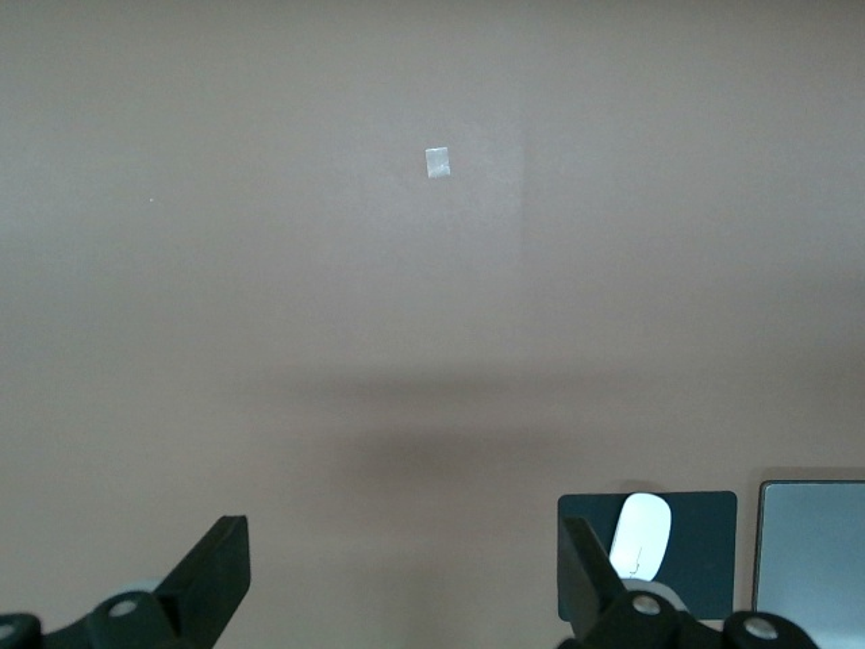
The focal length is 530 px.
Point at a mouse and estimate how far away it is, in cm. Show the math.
Pixel: (641, 537)
Edge pixels: (631, 577), (652, 493)
Apparent span = √((652 − 631)² + (577 − 493)²) = 87 px
Actual span ≈ 10.3 cm
Distance = focal length × actual span / apparent span = 530 × 10.3 / 87 = 62.7 cm
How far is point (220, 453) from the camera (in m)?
0.62
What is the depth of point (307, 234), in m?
0.58
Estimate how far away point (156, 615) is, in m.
0.10
